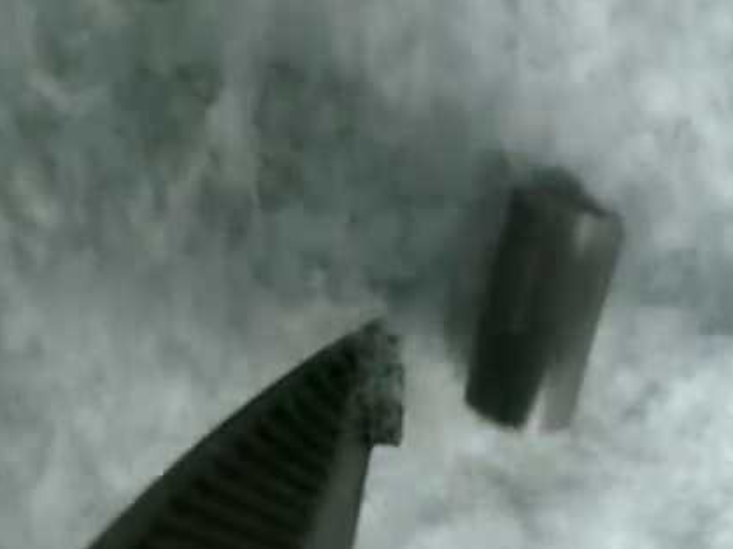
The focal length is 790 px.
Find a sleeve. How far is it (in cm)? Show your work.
Pixel: (540, 302)
Opposite edges: (507, 424), (575, 189)
Span in the image = √((575 - 507)² + (424 - 189)²) = 245 px
Actual span ≈ 3.9 cm
Depth = focal length × actual span / span in the image = 790 × 3.9 / 245 = 12.6 cm
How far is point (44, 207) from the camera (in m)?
0.132
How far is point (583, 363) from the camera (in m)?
0.124
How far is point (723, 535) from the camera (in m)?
0.135
